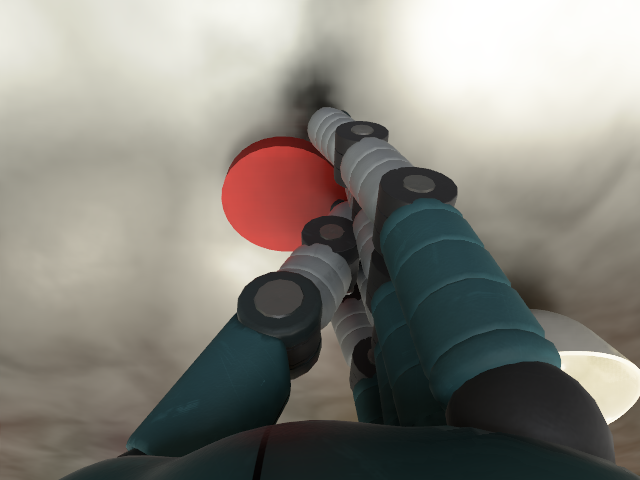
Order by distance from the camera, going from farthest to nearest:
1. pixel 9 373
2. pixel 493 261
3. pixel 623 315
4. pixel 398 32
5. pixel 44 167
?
pixel 9 373, pixel 623 315, pixel 44 167, pixel 398 32, pixel 493 261

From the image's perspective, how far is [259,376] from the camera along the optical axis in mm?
80

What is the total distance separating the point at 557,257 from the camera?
0.606ft

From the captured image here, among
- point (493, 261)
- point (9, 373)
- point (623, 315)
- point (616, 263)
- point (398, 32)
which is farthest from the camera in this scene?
point (9, 373)

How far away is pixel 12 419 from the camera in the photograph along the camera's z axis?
279 millimetres

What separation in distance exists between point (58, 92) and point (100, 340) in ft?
0.499

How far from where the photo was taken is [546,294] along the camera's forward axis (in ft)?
0.666

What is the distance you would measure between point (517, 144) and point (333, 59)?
0.082 meters

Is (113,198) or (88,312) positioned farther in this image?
(88,312)

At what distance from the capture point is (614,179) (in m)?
0.156

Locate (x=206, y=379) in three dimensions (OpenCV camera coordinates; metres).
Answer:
(-0.025, 0.030, 0.077)

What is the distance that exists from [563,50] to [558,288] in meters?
0.131

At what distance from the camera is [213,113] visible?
0.132 metres

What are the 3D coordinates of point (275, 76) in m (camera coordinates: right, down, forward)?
(-0.016, -0.057, 0.125)

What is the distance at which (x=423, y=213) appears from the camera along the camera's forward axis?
0.071 metres

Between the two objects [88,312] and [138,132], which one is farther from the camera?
[88,312]

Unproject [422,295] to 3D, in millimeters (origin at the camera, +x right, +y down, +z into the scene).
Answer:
(17, 9, 60)

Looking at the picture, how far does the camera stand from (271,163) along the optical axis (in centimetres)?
13.6

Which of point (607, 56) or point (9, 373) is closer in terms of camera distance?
point (607, 56)

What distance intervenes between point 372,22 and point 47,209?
15.4cm

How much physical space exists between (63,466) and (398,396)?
1.373ft

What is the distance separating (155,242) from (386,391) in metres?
0.129

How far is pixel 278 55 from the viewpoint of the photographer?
0.121m
